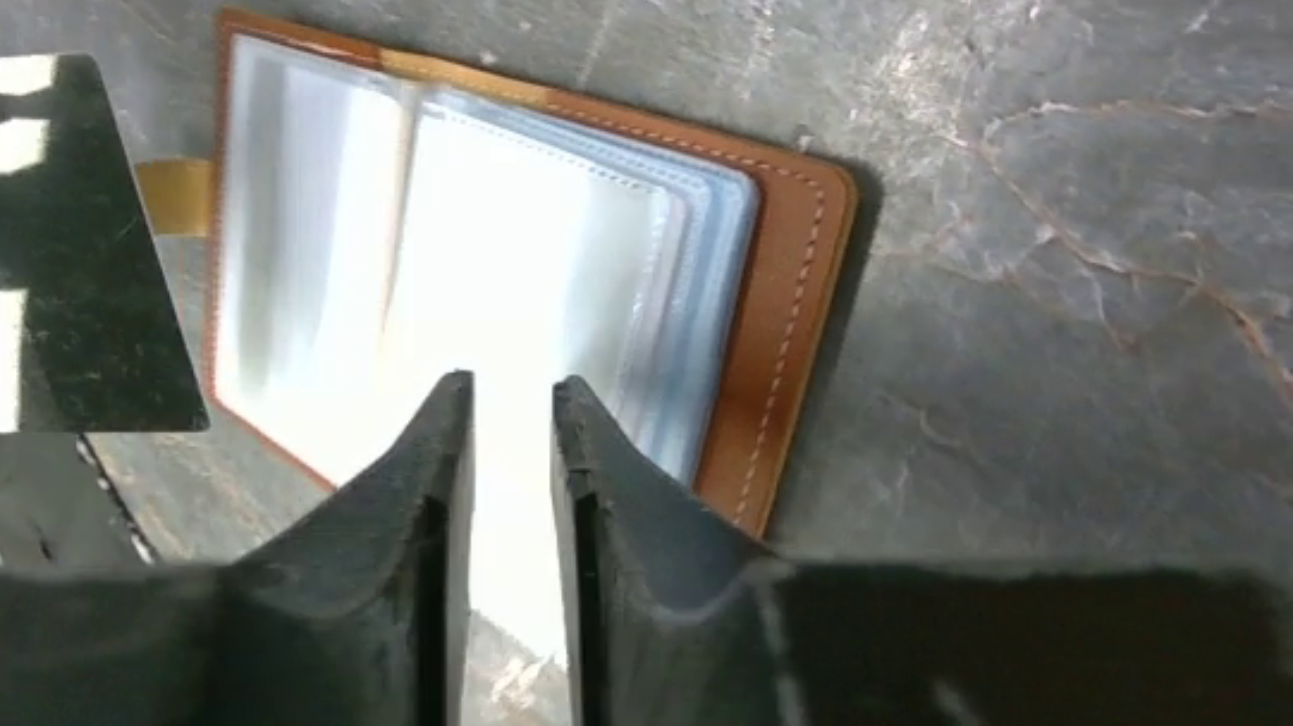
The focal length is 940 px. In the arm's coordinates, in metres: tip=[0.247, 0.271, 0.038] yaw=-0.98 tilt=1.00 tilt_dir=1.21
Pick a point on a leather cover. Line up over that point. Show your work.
Leather cover: pixel (806, 204)
Spot straight below the gripper: (604, 369)
Gap right in the picture: about 0.040 m
Gap up in the picture: about 0.031 m
Picture right, in the arm's axes = (cos(yaw), sin(yaw)) = (cos(-0.98), sin(-0.98)) = (0.557, -0.830)
Picture up, in the arm's axes = (-sin(yaw), cos(yaw)) = (0.830, 0.557)
Move = gap right * picture right + gap up * picture up = 0.040 * (0.557, -0.830) + 0.031 * (0.830, 0.557) = (0.048, -0.016) m
Target = tip + move = (0.247, 0.271) + (0.048, -0.016) = (0.295, 0.255) m
Distance to move = sqrt(0.048^2 + (-0.016)^2) = 0.051 m
Lined up before the move (within 0.02 m)? 0.051 >= 0.02, so no
